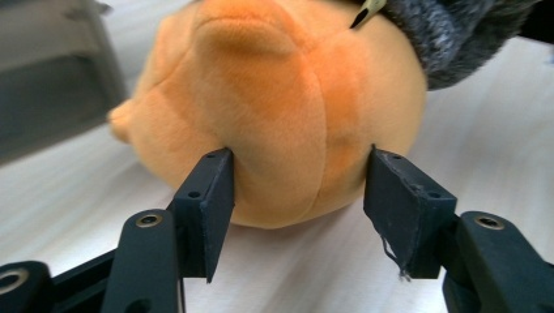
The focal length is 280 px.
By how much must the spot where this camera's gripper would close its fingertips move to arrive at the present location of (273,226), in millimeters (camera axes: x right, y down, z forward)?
(-11, 21, 1)

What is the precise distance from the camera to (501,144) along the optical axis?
0.198m

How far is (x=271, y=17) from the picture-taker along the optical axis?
7.7 cm

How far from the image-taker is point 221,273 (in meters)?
0.139

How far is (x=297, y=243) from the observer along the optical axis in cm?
14.9

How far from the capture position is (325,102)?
89 mm

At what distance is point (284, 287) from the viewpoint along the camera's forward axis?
0.134m

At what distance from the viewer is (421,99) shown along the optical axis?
0.111 metres

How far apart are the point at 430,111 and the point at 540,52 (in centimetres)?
16.8

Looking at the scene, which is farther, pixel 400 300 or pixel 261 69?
pixel 400 300

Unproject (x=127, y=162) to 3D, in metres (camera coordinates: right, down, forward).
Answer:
(-0.097, 0.004, 0.183)

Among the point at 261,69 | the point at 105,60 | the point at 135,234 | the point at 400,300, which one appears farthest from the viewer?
the point at 105,60

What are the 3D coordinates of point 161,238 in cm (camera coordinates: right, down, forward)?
(-2.5, 1.7, 6.0)

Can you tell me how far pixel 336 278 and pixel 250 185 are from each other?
2.86 inches

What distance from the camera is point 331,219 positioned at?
158mm

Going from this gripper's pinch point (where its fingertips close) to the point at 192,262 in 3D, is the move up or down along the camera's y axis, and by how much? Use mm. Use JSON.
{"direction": "down", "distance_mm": 19}

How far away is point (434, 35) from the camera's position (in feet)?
0.375

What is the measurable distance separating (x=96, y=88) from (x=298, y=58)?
0.164 m

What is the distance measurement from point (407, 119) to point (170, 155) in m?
0.088

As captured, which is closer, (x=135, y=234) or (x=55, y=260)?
(x=135, y=234)

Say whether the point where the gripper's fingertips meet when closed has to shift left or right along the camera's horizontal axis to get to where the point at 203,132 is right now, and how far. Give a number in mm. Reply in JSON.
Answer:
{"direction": "left", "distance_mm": 35}

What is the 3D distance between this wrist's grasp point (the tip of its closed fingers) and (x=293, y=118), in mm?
34

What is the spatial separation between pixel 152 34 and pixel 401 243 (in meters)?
0.314

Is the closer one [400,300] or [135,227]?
[135,227]

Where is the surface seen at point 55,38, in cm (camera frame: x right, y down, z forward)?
(-14.3, -7.6, 18.1)

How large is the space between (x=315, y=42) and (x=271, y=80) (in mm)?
26

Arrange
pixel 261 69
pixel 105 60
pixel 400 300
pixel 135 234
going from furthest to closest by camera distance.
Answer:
pixel 105 60 > pixel 400 300 > pixel 261 69 > pixel 135 234
